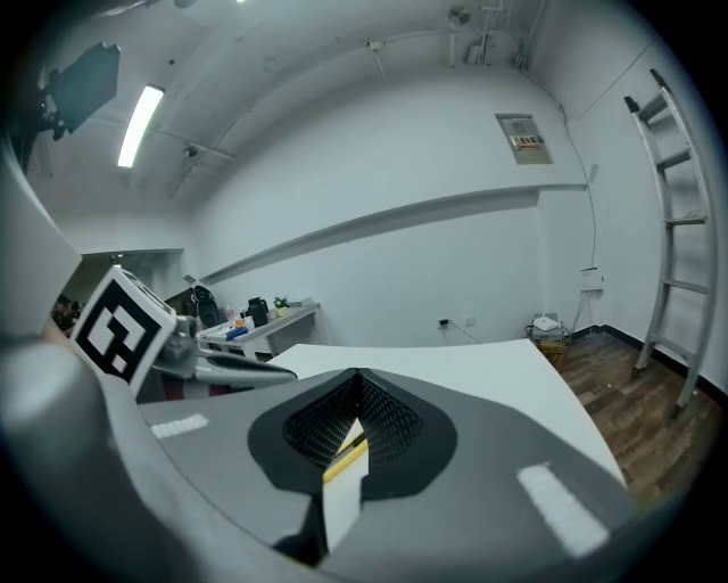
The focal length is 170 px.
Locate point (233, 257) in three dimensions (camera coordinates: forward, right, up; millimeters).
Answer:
(2122, -1890, 445)

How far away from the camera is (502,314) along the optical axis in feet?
4.143

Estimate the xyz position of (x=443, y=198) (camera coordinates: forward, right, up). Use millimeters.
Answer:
(1214, 631, 720)

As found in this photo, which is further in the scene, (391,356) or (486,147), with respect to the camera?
(486,147)

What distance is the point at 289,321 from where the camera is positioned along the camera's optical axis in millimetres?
1392

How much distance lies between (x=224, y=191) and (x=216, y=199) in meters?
0.278

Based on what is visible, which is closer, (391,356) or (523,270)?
(391,356)

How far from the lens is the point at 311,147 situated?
1481 mm

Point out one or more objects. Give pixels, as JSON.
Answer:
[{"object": "knife", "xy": [345, 458]}]

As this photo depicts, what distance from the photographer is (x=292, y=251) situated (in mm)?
1831

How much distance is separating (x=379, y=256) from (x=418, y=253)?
345 millimetres

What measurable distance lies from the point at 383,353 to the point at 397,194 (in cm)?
129.7

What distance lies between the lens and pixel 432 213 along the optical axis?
1.324m

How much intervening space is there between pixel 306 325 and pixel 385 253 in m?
1.196

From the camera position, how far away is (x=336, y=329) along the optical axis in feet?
5.993

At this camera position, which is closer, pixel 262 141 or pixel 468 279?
pixel 468 279

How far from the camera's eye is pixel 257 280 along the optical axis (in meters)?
2.113

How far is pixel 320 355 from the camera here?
1.872 feet
